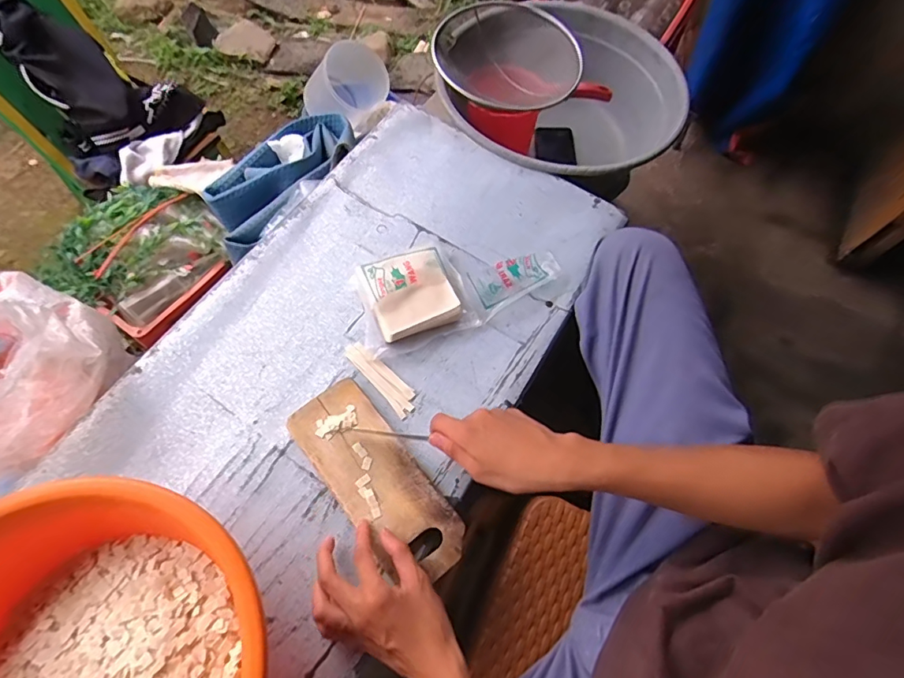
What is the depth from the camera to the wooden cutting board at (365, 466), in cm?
52.6
